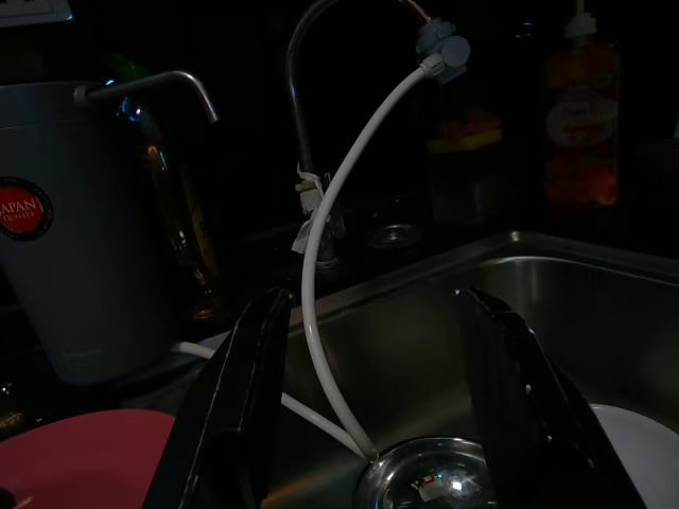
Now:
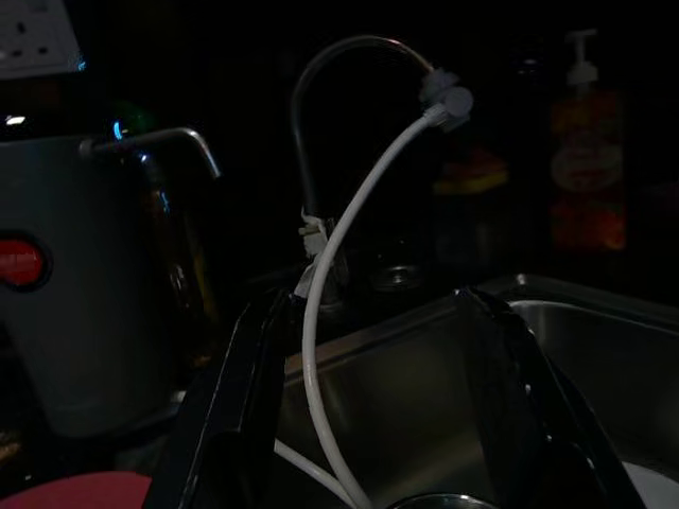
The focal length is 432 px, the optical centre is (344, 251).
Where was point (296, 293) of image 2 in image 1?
[293, 249]
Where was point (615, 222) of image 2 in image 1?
[609, 177]
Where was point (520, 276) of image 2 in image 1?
[514, 233]
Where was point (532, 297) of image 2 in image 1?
[525, 253]
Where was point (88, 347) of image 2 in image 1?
[91, 296]
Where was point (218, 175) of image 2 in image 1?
[215, 119]
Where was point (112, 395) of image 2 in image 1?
[116, 343]
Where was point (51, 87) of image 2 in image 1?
[39, 38]
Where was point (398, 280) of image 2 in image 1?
[394, 237]
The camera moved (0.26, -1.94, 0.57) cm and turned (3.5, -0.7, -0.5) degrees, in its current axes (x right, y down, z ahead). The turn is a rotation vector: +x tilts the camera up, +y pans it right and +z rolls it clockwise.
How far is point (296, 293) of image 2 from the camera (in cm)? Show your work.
In image 1: (293, 249)
Lens distortion: small
Without the rotation = (293, 249) rotated by (-3.5, 0.7, 0.5) degrees = (298, 275)
Disparity in y = 275 - 293 = -18 px
Pixels from centre = 275 - 251 = 24 px
Depth = (focal length * move down - pixels from centre * move ahead) / disparity = (432 * (-1.94) - 24 * 0.57) / (-18) = (-838.08 - 13.68) / (-18) = -851.76 / (-18) = 47.3 cm
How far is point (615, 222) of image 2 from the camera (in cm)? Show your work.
In image 1: (609, 177)
Lens distortion: small
Without the rotation = (609, 177) rotated by (-3.5, 0.7, 0.5) degrees = (615, 206)
Disparity in y = 206 - 222 = -16 px
Pixels from centre = 206 - 251 = -45 px
Depth = (focal length * move down - pixels from centre * move ahead) / disparity = (432 * (-1.94) - (-45) * 0.57) / (-16) = (-838.08 - (-25.65)) / (-16) = -812.43 / (-16) = 50.8 cm
